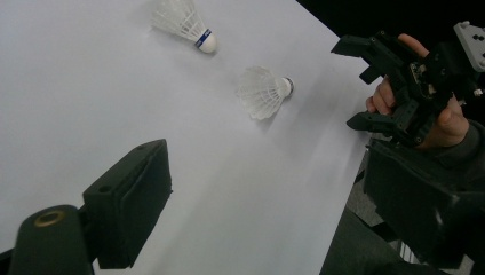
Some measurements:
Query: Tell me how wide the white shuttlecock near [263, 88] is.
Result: about 2.4 in
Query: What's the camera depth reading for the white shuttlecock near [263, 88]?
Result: about 13.0 in
